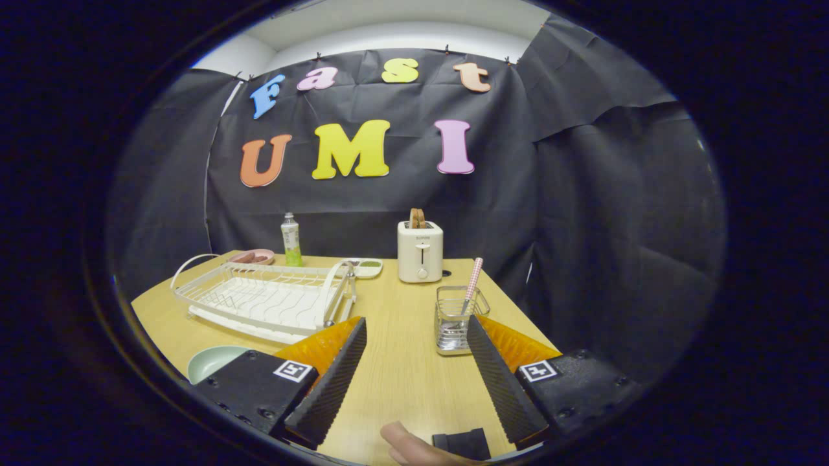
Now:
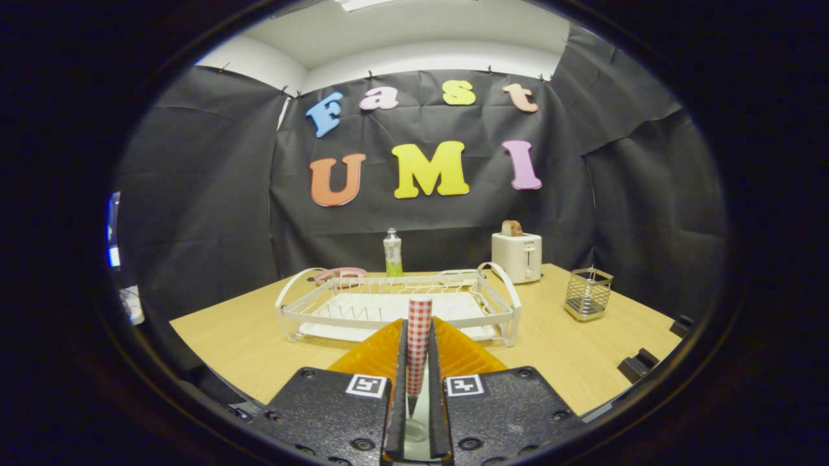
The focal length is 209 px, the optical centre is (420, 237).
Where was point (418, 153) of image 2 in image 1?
[340, 132]
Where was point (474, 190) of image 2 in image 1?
[394, 172]
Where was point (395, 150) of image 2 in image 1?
[318, 130]
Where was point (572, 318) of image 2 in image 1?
[435, 347]
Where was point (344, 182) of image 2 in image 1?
[269, 163]
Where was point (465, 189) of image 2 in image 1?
[384, 170]
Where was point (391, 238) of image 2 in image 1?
[287, 223]
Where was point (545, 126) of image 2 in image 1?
[494, 108]
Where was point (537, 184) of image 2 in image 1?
[469, 168]
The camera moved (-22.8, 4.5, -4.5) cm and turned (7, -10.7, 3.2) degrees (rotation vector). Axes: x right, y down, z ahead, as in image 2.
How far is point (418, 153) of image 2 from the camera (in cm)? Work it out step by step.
In image 1: (340, 132)
Lens distortion: too large to triangulate
Depth by eye ≈ 96.9 cm
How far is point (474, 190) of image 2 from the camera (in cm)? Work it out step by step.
In image 1: (394, 172)
Lens distortion: too large to triangulate
Depth by eye ≈ 96.3 cm
